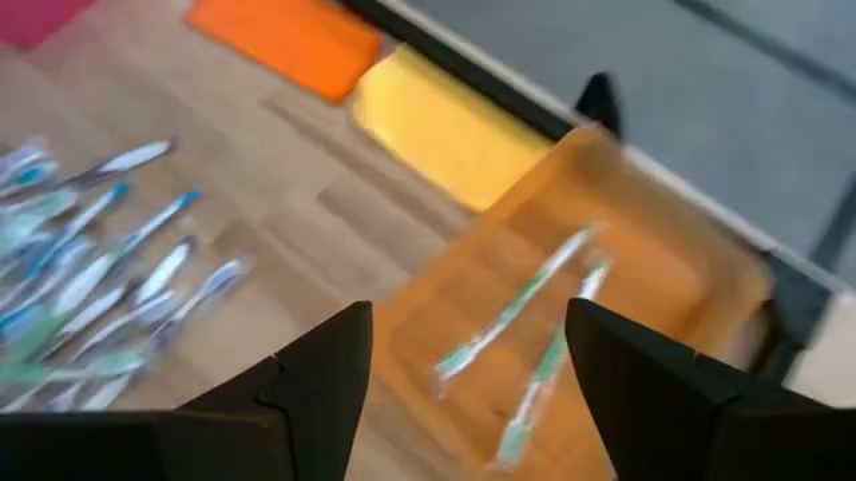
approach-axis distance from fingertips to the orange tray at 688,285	23.1 cm.
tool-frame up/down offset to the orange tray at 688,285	10.7 cm down.
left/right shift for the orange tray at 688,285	20.2 cm right.
